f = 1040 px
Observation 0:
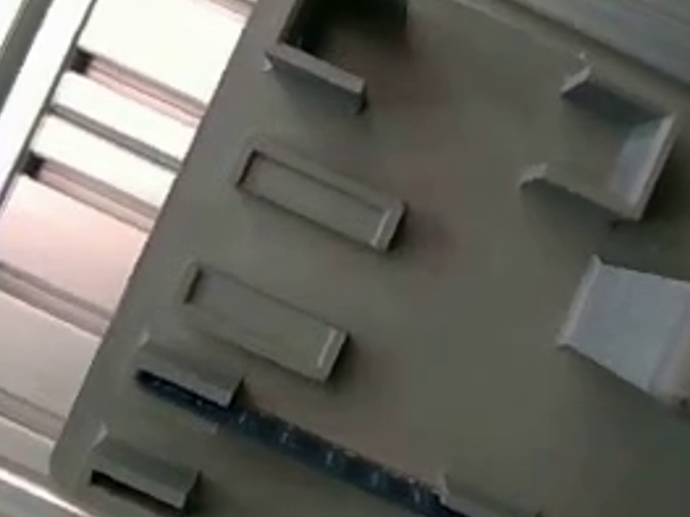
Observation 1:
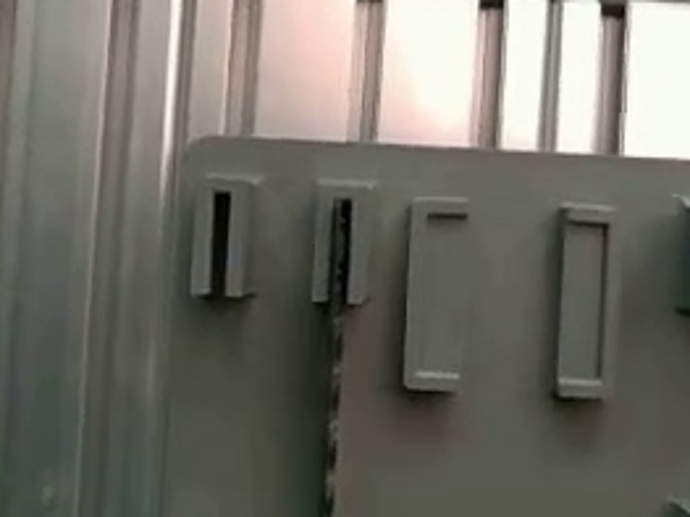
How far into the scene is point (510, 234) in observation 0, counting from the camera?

Approx. 0.355 m.

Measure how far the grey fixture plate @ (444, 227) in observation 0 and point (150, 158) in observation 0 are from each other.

Approx. 0.105 m.

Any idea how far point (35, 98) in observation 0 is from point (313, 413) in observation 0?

Approx. 0.146 m.

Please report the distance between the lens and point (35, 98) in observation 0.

Approx. 0.361 m.

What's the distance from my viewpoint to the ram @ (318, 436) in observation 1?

Approx. 0.332 m.

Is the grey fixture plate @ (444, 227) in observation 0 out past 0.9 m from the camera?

No.

